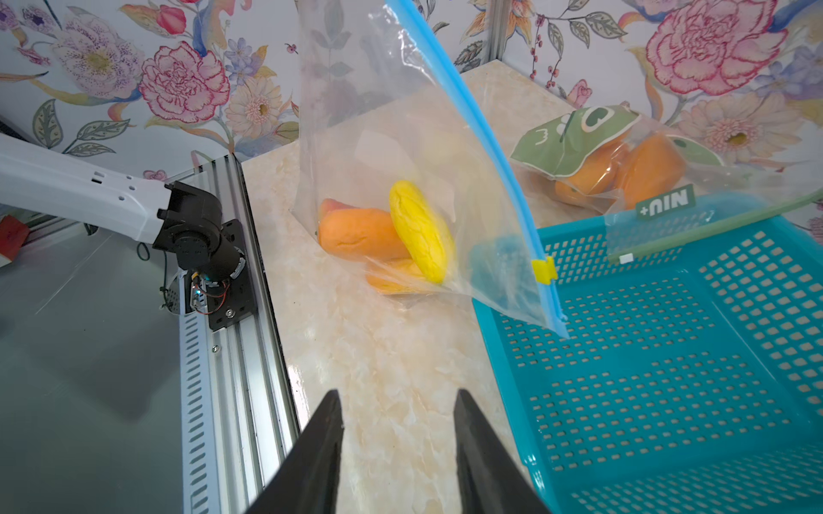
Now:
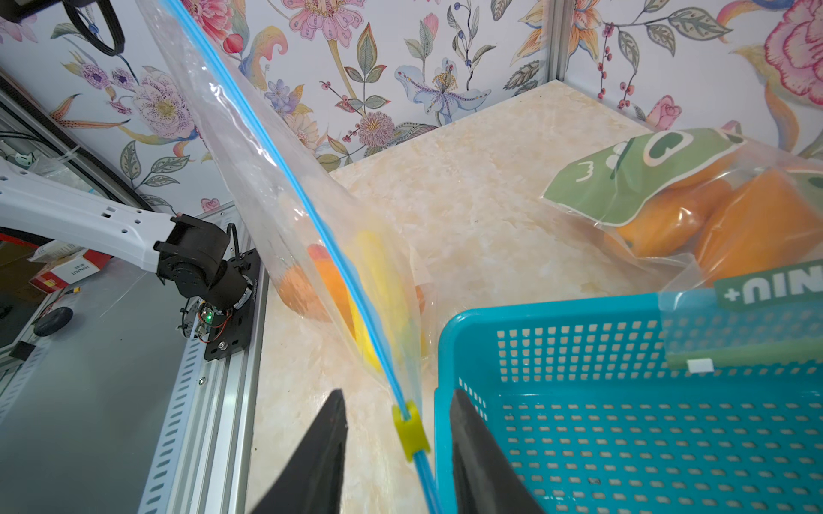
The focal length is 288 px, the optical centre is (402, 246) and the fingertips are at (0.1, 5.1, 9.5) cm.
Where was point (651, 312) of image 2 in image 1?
[600, 228]
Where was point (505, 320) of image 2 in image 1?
[508, 245]
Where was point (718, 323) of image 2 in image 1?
[634, 231]
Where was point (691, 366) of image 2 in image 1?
[621, 260]
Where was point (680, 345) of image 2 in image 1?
[614, 248]
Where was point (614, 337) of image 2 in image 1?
[576, 249]
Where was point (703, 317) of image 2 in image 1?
[627, 228]
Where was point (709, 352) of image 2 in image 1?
[631, 249]
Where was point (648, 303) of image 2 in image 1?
[597, 223]
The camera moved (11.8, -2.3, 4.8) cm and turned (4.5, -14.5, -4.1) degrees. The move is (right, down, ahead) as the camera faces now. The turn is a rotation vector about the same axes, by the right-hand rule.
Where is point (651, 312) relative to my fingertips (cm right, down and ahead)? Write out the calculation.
Match in image 1: (600, 228)
Lens distortion: small
With the camera's turn undone = (600, 228) rotated by (-4.5, 14.5, 4.1) degrees = (734, 270)
Disparity in x = 734 - 651 = 83 px
Pixels from centre = 734 - 402 = 332 px
Depth = (focal length * move right - pixels from centre * move ahead) / disparity = (288 * 11.8 - 332 * 4.8) / 83 = (3398.4 - 1593.6) / 83 = 1804.8 / 83 = 21.7 cm
Right of the camera ≈ 18.9 cm
Down from the camera ≈ 4.7 cm
Offset = (right, down, depth) - fingertips = (18.9, 4.7, 21.7) - (0.1, 5.1, 9.5) = (18.8, -0.4, 12.2) cm
Between the fingers? no
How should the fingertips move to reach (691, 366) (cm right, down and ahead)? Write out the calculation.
Match in image 1: (621, 260)
Lens distortion: small
With the camera's turn undone = (621, 260) rotated by (-4.5, 14.5, 4.1) degrees = (768, 314)
Disparity in x = 768 - 691 = 77 px
Pixels from centre = 768 - 402 = 366 px
Depth = (focal length * move right - pixels from centre * move ahead) / disparity = (288 * 11.8 - 366 * 4.8) / 77 = (3398.4 - 1756.8) / 77 = 1641.6 / 77 = 21.3 cm
Right of the camera ≈ 21.5 cm
Down from the camera ≈ 8.4 cm
Offset = (right, down, depth) - fingertips = (21.5, 8.4, 21.3) - (0.1, 5.1, 9.5) = (21.4, 3.3, 11.8) cm
Between the fingers? no
